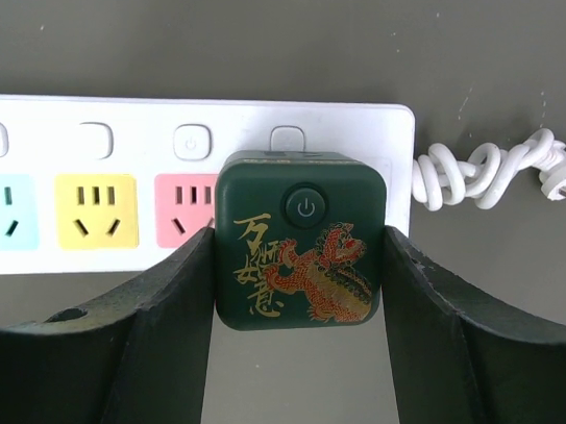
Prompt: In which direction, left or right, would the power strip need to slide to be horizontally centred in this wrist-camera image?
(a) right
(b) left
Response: a

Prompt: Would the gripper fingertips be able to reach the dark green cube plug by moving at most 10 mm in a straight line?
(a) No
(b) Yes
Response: a

